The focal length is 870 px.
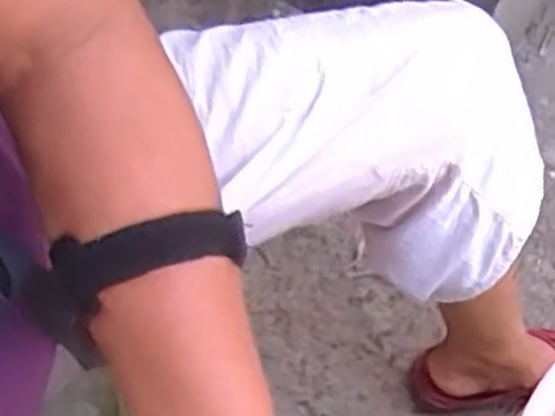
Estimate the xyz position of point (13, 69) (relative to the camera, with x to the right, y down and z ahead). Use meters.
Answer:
(-0.108, -0.057, 0.375)

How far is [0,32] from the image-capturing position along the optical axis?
0.348 meters

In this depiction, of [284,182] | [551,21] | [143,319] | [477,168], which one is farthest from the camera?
[551,21]

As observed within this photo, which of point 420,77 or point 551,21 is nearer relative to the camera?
point 420,77

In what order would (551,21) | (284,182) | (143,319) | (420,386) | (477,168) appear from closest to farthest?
(143,319)
(284,182)
(477,168)
(420,386)
(551,21)

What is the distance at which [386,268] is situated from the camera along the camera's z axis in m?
0.700

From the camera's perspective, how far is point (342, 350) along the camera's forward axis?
0.927 metres

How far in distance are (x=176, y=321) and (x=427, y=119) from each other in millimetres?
275

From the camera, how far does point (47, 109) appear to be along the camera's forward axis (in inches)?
14.57

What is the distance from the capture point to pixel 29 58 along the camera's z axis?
0.371m

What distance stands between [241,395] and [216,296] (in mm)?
42

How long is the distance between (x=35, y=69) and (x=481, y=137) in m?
0.331

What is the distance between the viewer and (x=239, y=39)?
0.564m

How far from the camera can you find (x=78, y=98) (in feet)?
1.183

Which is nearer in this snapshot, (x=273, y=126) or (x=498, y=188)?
(x=273, y=126)

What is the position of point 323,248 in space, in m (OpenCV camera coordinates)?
(0.052, 0.045, 0.973)

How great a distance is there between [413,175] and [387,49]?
9.0 cm

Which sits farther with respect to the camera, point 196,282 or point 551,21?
point 551,21

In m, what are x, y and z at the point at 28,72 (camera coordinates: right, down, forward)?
(-0.102, -0.056, 0.373)

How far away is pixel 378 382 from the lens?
36.00 inches

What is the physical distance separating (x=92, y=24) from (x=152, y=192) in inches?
2.82

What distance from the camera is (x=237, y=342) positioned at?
14.22 inches

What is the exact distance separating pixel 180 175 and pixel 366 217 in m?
0.329
